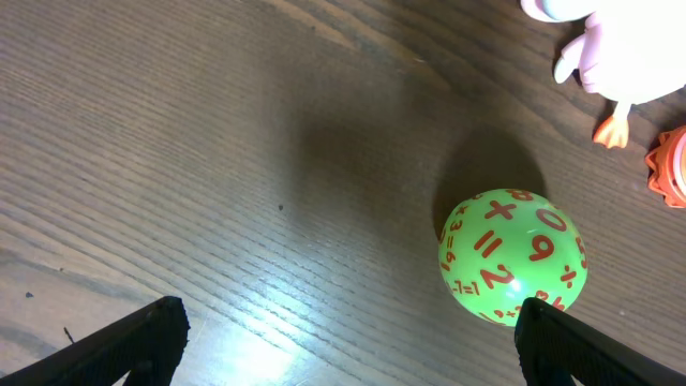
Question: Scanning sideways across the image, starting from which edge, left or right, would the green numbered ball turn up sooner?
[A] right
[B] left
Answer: A

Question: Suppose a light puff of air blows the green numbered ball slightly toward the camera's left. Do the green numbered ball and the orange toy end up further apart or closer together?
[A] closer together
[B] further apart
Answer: B

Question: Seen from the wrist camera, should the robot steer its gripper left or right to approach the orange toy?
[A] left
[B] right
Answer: B

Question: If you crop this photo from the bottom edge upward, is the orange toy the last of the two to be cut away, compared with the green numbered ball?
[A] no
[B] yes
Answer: B

